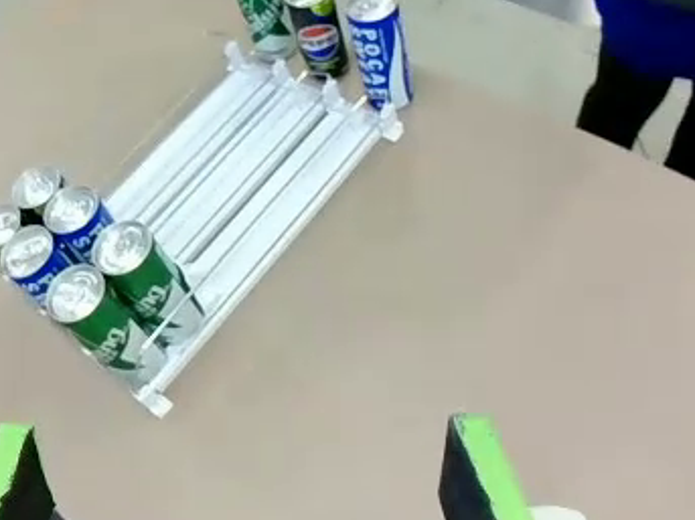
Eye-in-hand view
Operator: How much depth separates point (9, 502) from point (92, 227)? Round it.
Robot: 19 inches
Operator: What distance separates point (606, 320) from the camera? Round it.
Robot: 24 inches
Operator: How much distance separates the camera from point (165, 302)? Round it.
Robot: 24 inches
Operator: How far away from the viewer does point (309, 268) sit? Round it.
Robot: 27 inches
Operator: Given 15 inches, is point (475, 381) nearer the camera than that?
Robot: No
Operator: the depth at point (485, 371)? Round it.
Robot: 24 inches
